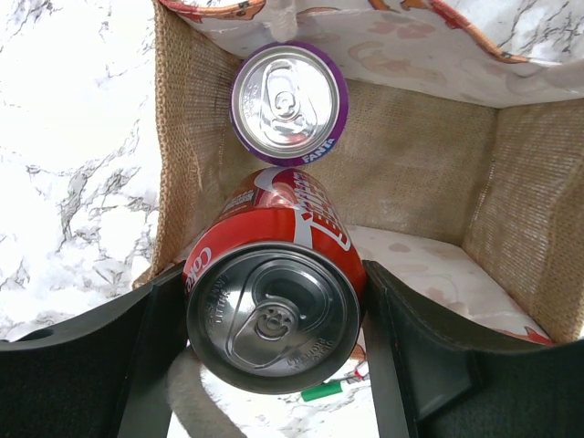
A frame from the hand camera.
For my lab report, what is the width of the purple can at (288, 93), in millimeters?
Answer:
50mm
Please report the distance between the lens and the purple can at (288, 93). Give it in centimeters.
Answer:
14.7cm
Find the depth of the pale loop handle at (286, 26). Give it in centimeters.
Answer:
14.8cm
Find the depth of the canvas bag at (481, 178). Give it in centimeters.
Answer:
29.1cm
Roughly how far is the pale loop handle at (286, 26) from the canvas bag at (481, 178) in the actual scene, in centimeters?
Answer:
21.6cm
